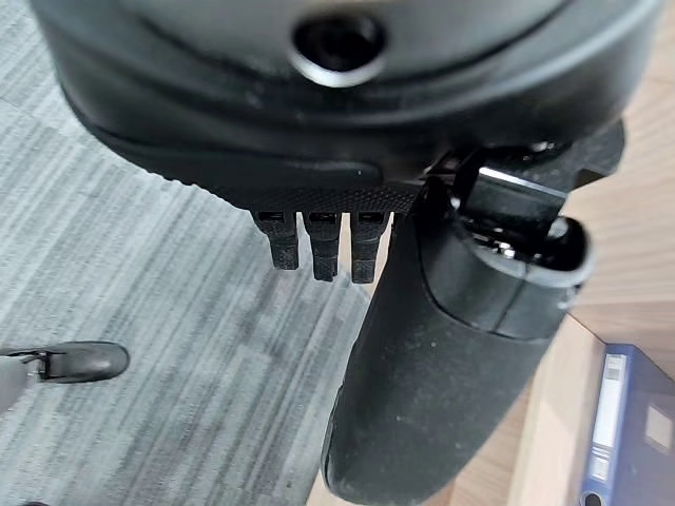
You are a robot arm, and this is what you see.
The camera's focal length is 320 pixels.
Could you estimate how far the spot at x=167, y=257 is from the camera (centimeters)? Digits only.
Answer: 59.1
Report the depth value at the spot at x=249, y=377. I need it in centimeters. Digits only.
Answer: 63.3
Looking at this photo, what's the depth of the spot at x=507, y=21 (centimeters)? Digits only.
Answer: 4.1
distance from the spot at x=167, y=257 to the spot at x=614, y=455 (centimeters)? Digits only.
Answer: 74.1
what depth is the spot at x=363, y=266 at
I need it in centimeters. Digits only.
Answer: 19.1
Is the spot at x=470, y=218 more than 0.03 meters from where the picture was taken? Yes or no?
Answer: Yes
